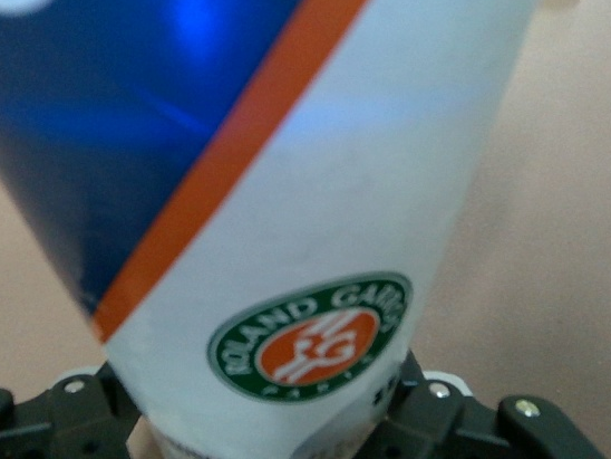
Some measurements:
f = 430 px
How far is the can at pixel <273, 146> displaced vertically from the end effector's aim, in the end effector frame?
Jog 78 mm up.

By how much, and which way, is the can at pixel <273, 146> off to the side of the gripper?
About 8 mm right.

